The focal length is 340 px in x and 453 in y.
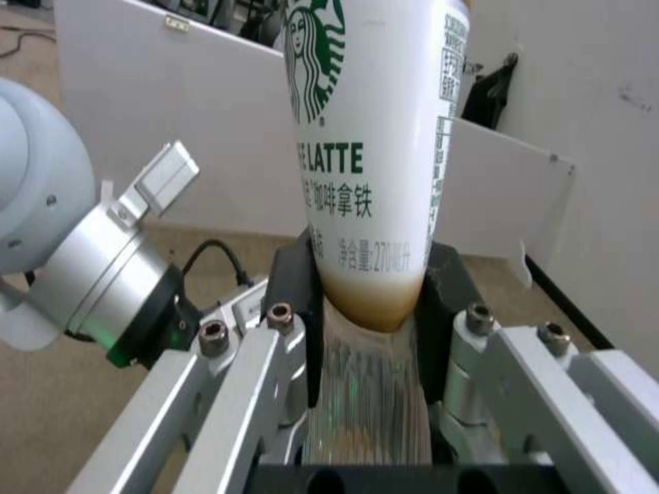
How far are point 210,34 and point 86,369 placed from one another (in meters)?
0.554

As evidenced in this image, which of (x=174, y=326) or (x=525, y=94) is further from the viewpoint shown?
(x=525, y=94)

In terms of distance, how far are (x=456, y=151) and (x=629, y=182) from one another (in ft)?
2.393

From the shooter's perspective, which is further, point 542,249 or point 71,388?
point 542,249

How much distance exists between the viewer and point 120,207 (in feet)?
0.773

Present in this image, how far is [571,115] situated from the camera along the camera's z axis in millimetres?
1449

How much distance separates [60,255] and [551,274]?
1.720m

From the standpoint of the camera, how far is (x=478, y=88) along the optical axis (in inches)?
69.44

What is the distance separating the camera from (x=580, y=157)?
4.623 feet

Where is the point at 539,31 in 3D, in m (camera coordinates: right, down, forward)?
(0.995, -0.769, 1.583)

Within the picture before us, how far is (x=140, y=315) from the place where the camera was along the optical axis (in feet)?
0.758

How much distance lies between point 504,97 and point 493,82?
0.085 metres

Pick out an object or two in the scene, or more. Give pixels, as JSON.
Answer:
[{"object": "green-capped latte bottle", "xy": [374, 157]}]

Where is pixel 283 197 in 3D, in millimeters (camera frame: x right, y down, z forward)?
(-137, -106, 963)

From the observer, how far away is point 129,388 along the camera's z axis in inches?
23.91

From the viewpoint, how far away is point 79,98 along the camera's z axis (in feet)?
2.254

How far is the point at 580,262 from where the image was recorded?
1.386m

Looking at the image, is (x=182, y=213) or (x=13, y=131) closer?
(x=13, y=131)
